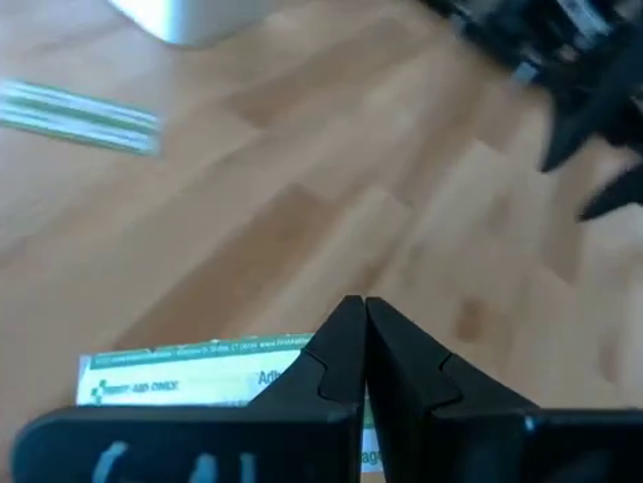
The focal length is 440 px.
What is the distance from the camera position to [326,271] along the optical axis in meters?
0.268

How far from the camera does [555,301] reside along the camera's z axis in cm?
32.6

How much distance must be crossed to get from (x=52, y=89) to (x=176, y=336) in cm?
18.2

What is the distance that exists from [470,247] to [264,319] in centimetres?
17.4

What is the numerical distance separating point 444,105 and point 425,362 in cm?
40.4

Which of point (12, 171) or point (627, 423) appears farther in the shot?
point (12, 171)

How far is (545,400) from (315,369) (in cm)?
26.2

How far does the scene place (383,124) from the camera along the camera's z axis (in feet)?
1.233

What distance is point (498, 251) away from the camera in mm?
335

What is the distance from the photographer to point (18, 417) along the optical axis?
0.576 ft

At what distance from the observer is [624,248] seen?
0.399m

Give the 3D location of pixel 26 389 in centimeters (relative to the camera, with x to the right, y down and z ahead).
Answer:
(-12.4, 6.2, 18.2)

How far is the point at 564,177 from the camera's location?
0.432 m

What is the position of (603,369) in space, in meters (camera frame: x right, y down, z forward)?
(0.202, 0.091, 0.303)

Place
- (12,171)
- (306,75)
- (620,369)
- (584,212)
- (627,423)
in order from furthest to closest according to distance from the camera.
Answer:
1. (306,75)
2. (620,369)
3. (12,171)
4. (584,212)
5. (627,423)

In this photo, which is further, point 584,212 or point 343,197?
point 343,197

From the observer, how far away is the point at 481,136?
42.1cm
